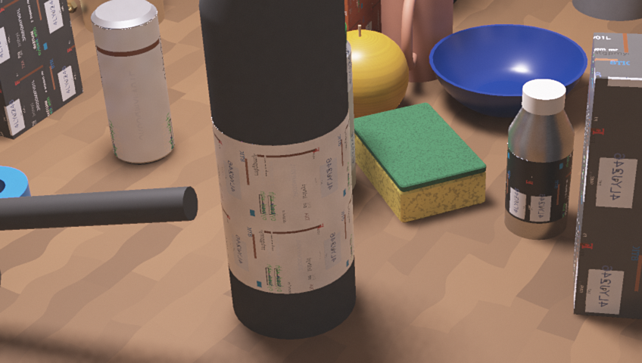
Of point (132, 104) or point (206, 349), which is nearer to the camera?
point (206, 349)

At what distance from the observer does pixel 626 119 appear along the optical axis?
0.712 metres

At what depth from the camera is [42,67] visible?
1046mm

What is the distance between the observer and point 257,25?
0.667 m

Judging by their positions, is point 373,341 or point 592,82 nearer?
point 592,82

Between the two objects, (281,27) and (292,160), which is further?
(292,160)

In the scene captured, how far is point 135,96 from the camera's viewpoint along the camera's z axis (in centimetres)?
95.2

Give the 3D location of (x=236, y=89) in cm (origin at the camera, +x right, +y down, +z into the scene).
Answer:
(-5.0, -5.5, 69.5)

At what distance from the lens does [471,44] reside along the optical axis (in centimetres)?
108.6

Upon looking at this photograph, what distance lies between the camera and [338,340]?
79.1 cm

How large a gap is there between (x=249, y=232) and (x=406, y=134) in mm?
236

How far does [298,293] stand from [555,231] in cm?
22.0

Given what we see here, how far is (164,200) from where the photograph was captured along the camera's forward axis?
727 millimetres

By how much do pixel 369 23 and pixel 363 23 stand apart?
13mm

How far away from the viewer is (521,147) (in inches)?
33.06

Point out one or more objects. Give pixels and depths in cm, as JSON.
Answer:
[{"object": "bowl", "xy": [503, 65], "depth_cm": 108.8}, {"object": "mug", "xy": [417, 31], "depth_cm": 106.3}]

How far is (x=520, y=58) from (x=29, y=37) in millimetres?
446

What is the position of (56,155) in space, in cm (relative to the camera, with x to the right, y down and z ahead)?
(-23.0, -2.3, 101.2)
